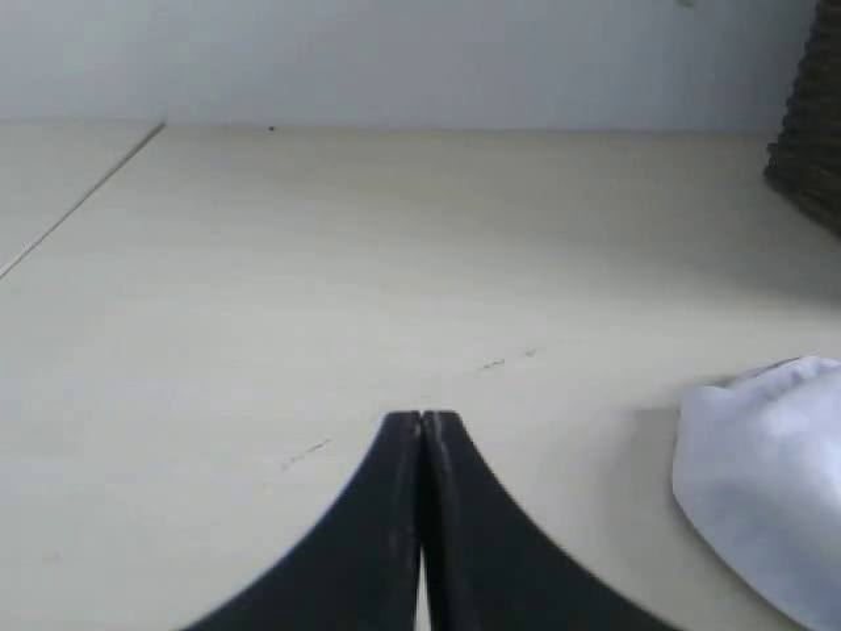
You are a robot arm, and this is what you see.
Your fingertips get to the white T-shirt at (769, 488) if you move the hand 15.8 cm right, 11.9 cm down and 14.5 cm forward.
